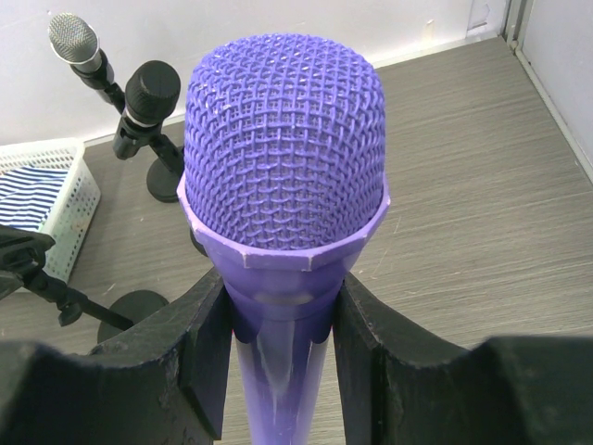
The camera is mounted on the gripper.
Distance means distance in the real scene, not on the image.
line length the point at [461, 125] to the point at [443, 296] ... 10.4 inches
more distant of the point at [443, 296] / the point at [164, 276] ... the point at [164, 276]
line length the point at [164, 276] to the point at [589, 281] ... 21.0 inches
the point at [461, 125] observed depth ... 23.0 inches
